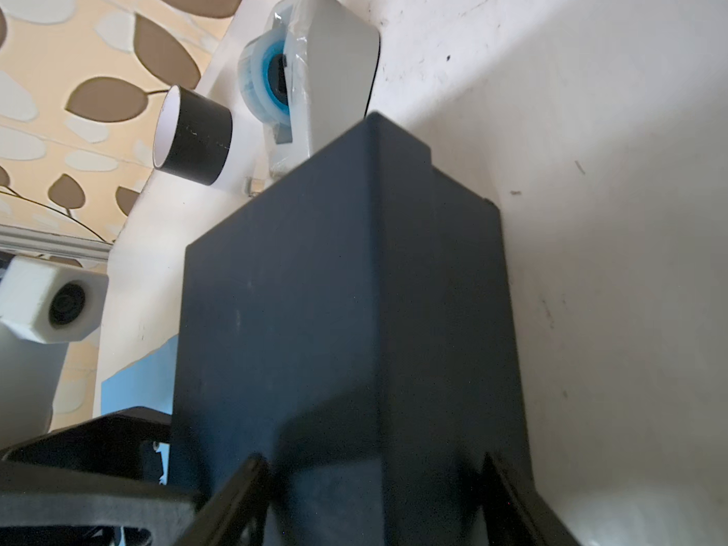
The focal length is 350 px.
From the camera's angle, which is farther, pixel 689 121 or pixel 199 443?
pixel 199 443

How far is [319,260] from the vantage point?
102mm

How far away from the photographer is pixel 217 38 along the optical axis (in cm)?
46.6

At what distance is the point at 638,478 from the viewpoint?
98mm

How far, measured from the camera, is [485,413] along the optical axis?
0.105 meters

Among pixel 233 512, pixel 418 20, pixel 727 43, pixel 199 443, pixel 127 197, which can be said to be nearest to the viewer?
pixel 233 512

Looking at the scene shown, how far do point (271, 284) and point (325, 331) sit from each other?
0.032m

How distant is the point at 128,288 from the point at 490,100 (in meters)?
0.659

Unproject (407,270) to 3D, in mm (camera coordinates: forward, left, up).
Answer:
(92, -12, 1)

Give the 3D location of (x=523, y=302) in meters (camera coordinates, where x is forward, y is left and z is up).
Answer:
(0.128, -0.060, -0.010)

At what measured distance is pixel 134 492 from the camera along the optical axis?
120mm

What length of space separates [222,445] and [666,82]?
7.21 inches

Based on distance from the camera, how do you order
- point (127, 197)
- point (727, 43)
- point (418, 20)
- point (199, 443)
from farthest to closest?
point (127, 197)
point (418, 20)
point (199, 443)
point (727, 43)

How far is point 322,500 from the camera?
0.281 feet

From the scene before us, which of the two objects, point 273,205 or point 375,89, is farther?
point 375,89

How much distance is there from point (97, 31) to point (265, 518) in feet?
1.879

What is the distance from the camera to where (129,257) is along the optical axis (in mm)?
639

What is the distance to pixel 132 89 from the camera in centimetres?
51.3

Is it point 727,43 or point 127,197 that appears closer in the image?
point 727,43

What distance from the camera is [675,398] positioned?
0.310ft

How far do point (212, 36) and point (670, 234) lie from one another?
0.544 metres

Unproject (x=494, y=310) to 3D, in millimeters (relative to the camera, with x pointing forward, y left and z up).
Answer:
(121, -46, -12)

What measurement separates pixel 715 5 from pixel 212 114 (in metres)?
0.368
